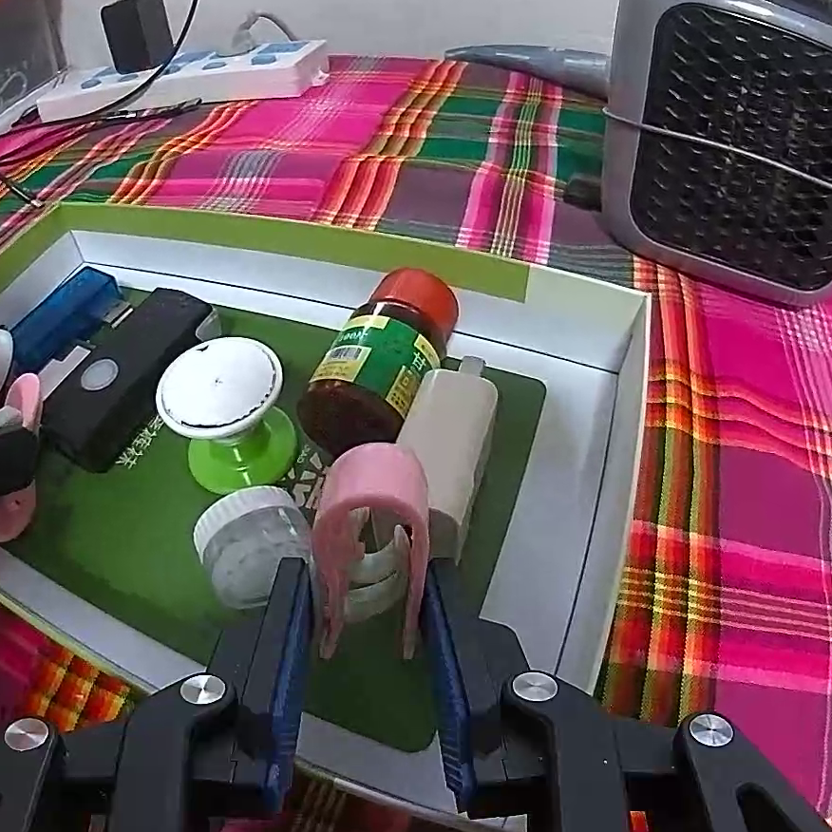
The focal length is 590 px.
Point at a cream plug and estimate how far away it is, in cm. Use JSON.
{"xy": [459, 440], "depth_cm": 13.0}
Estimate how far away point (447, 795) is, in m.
0.111
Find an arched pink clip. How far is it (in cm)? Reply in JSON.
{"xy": [373, 496], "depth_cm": 10.6}
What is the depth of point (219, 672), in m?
0.083
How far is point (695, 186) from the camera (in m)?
0.178
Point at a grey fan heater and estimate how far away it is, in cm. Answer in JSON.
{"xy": [754, 125], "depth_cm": 14.9}
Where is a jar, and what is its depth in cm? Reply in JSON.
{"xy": [250, 542], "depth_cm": 12.6}
